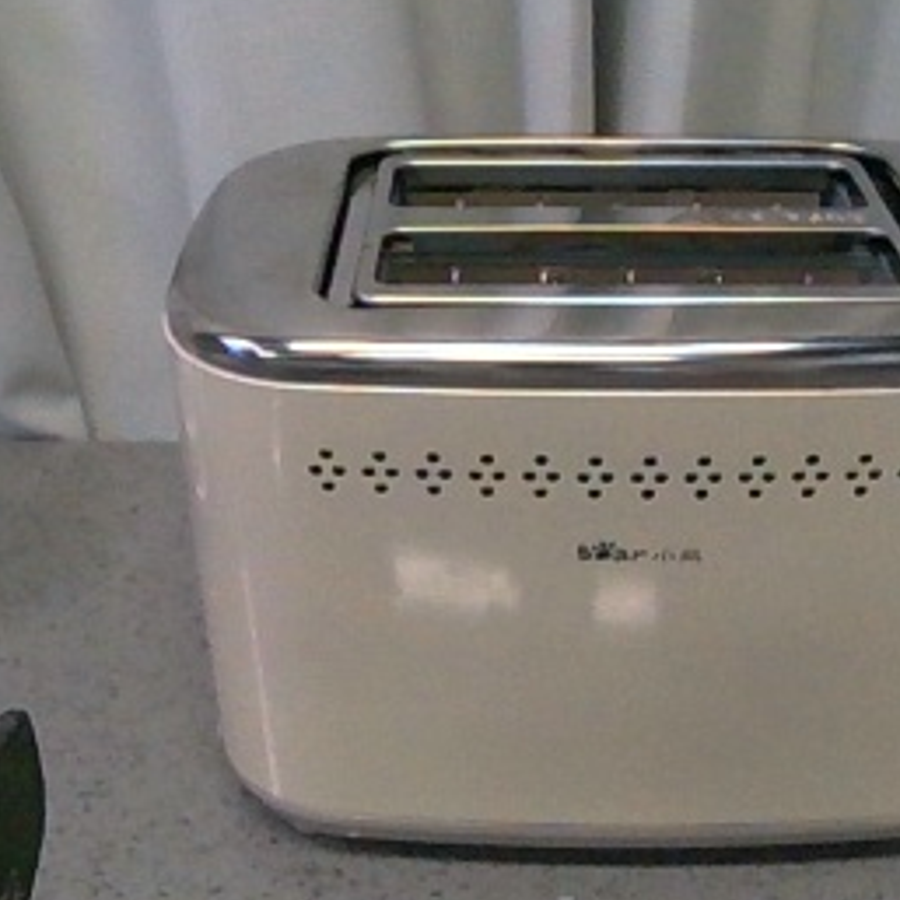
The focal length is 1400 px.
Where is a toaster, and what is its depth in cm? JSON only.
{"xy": [632, 471], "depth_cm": 34.9}
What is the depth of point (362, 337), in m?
0.341
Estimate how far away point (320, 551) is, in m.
0.369
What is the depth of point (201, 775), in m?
0.464
